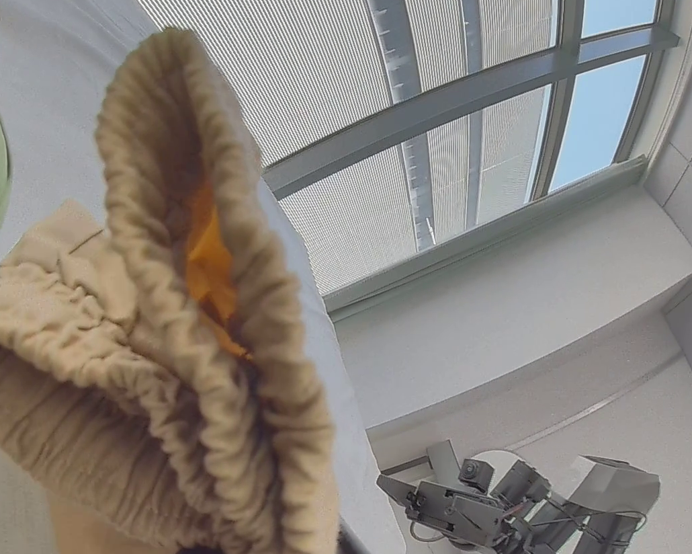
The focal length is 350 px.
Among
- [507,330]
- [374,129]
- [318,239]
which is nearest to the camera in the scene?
[374,129]

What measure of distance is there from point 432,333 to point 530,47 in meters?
1.66

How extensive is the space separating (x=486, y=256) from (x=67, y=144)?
2.40 meters

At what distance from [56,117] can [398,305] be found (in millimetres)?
2195

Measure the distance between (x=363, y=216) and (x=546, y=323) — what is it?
4.410 feet

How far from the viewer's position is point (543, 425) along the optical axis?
244.7 cm

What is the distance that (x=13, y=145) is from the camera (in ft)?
0.56

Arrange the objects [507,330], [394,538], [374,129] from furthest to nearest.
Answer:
[507,330] > [374,129] > [394,538]

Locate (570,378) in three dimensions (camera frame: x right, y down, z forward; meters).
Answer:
(1.813, 0.743, 2.544)

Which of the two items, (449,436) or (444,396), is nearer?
(444,396)

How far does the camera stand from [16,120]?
0.18 m

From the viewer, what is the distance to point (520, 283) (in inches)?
87.95

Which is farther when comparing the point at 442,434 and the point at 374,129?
the point at 442,434

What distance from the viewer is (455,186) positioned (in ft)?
6.44

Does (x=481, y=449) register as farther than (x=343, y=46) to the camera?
Yes

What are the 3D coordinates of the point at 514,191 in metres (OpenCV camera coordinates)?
(1.115, -0.564, 2.234)

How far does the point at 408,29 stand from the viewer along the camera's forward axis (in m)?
1.24

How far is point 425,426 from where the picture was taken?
2.54 m

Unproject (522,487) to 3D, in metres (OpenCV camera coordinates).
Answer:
(0.222, 0.240, 0.360)

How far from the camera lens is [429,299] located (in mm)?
2297

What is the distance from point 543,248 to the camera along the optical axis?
229.0 cm

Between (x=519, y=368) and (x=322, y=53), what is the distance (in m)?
1.99

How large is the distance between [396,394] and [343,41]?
6.109 feet
